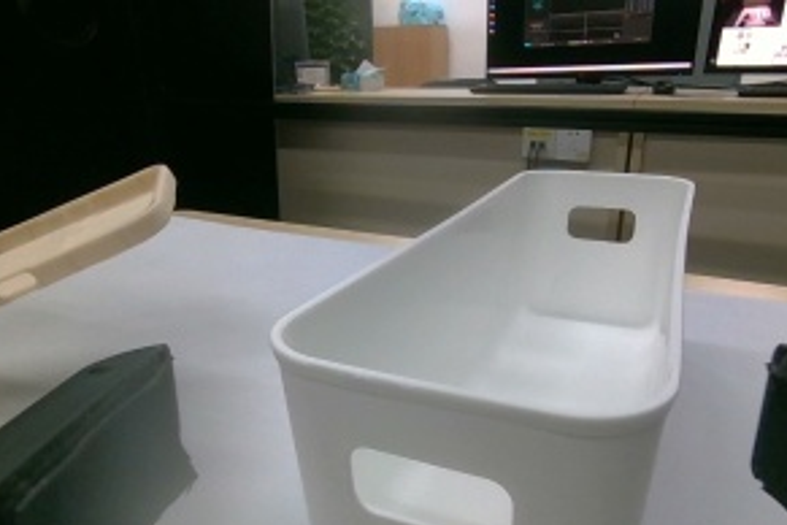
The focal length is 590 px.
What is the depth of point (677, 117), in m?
1.057
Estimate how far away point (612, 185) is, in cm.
35.1
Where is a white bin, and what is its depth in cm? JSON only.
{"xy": [480, 366], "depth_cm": 31.9}
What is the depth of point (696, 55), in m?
1.568
